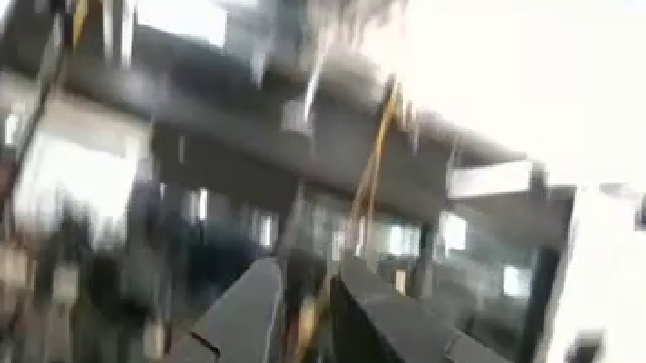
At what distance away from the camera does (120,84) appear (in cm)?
365.3

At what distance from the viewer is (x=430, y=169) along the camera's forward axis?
447.3cm

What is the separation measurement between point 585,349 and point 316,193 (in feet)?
6.51

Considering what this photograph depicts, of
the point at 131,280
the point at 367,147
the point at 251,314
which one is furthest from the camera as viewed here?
the point at 367,147

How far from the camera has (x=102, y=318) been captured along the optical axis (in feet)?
1.93

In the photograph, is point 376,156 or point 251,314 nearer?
point 251,314

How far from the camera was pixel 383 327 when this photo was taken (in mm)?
77

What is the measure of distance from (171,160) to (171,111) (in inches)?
12.65

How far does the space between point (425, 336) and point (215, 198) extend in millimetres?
3914

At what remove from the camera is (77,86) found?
139.57 inches

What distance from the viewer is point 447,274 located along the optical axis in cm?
452.7

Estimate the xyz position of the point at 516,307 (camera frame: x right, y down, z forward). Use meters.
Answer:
(1.449, 0.955, 4.602)

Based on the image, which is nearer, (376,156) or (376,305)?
(376,305)

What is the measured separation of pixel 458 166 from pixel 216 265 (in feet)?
6.44

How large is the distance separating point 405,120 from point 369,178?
1.688ft

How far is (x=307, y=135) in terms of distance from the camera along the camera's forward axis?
412.7 centimetres

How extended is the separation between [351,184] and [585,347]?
182.5 centimetres

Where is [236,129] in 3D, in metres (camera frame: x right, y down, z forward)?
(-0.590, -0.351, 3.949)

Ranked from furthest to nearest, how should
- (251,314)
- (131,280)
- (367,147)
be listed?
(367,147) > (131,280) > (251,314)

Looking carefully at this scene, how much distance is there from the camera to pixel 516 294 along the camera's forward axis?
460.8 centimetres

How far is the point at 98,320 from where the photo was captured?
0.59 meters

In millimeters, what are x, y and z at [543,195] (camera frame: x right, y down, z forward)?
(1671, 104, 4682)
